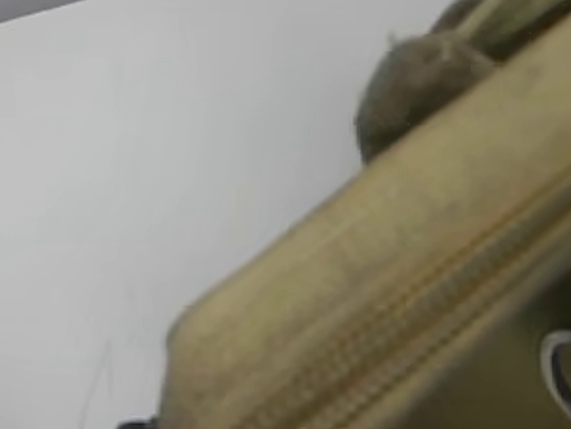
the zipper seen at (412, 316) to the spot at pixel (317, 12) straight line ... 368 mm
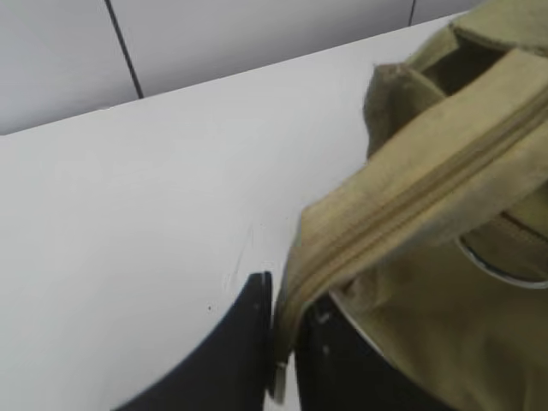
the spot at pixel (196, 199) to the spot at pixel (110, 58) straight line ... 180 mm
